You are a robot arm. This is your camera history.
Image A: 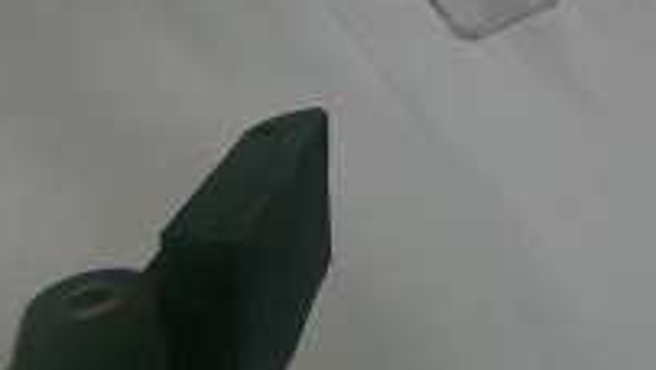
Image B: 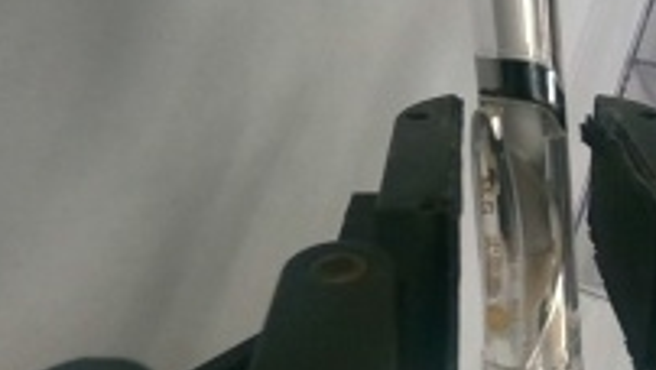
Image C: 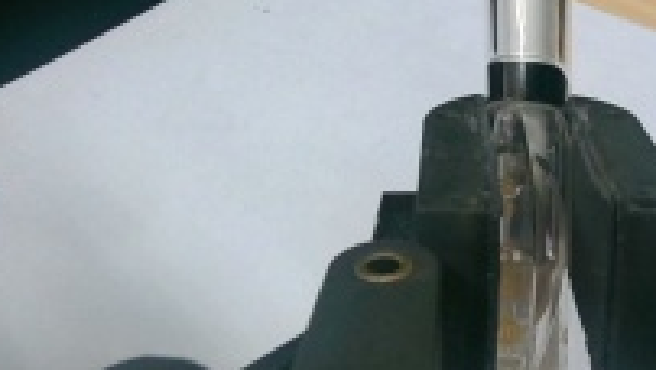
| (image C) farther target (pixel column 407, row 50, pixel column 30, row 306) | pixel column 407, row 50 |
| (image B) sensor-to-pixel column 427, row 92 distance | 157 millimetres |
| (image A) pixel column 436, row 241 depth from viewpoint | 206 millimetres |
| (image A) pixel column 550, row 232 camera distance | 217 millimetres |
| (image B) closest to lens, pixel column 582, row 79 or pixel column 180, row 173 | pixel column 180, row 173 |
